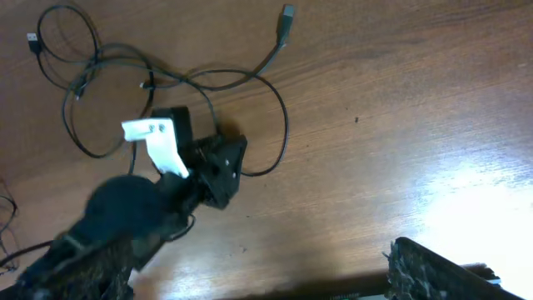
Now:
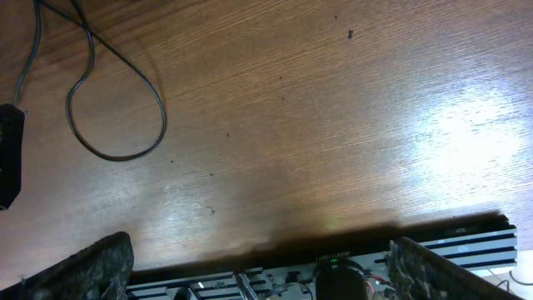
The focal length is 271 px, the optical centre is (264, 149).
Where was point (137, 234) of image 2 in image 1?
[175, 268]
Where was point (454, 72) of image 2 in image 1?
[431, 149]
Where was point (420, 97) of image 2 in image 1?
[408, 165]
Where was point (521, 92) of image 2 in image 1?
[481, 165]
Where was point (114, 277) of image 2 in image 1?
on the gripper
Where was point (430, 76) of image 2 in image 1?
[414, 150]
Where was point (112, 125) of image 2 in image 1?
hidden
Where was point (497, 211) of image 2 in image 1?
[483, 263]
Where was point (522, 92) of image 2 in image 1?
[481, 166]
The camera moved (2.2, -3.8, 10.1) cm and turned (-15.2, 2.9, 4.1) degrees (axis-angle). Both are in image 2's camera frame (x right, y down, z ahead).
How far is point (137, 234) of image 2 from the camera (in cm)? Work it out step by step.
In image 1: (175, 268)
Lens distortion: small
Corrected for the turn = (175, 268) rotated by (15.2, -2.9, -4.1) degrees = (173, 197)
Shift in y = 197 − 234 = -37 px
Pixels from centre = 197 − 149 = 48 px
Depth = (focal length × move down − pixels from centre × move ahead) / shift = (271 × (-3.8) − 48 × 10.1) / (-37) = (-1029.8 − 484.8) / (-37) = -1514.6 / (-37) = 40.9 cm
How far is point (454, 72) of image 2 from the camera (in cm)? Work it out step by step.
In image 1: (431, 149)
Lens distortion: small
Corrected for the turn = (431, 149) rotated by (15.2, -2.9, -4.1) degrees = (416, 65)
Shift in x = 416 − 454 = -38 px
Pixels from centre = 416 − 264 = 152 px
Depth = (focal length × move right − pixels from centre × move ahead) / shift = (271 × 2.2 − 152 × 10.1) / (-38) = (596.2 − 1535.2) / (-38) = -939 / (-38) = 24.7 cm
